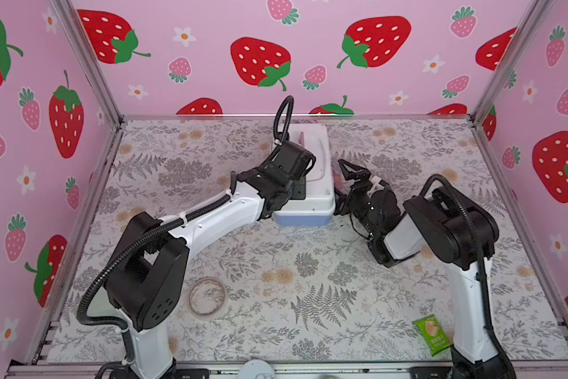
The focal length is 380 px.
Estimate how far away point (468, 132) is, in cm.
121.0
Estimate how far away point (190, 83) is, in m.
1.175
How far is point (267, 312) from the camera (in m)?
0.859
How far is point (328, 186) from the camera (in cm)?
92.3
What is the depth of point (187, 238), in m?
0.501
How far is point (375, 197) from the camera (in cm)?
83.7
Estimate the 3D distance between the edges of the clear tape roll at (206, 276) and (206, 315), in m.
0.083
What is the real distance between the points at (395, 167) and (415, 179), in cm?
6.6
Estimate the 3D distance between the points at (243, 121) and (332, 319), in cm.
65.3
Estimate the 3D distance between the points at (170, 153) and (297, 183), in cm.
49.9
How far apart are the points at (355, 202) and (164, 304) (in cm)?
54.6
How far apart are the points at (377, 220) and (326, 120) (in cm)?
47.8
